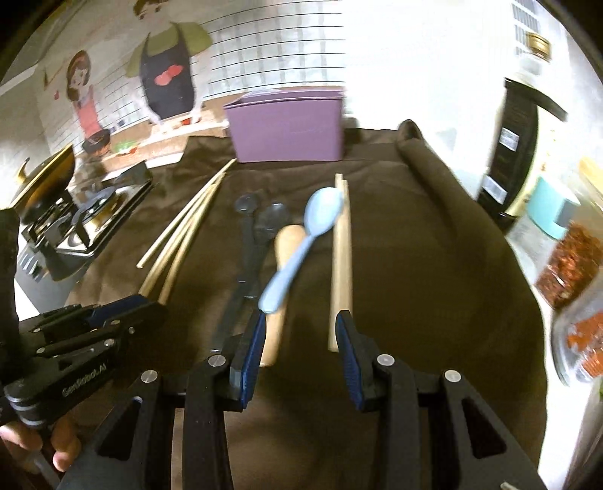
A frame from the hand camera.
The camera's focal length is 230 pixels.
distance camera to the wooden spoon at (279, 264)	20.6cm
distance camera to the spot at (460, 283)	16.8cm
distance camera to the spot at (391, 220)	23.5cm
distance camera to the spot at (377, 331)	15.4cm
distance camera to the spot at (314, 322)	16.5cm
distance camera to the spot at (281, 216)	24.3cm
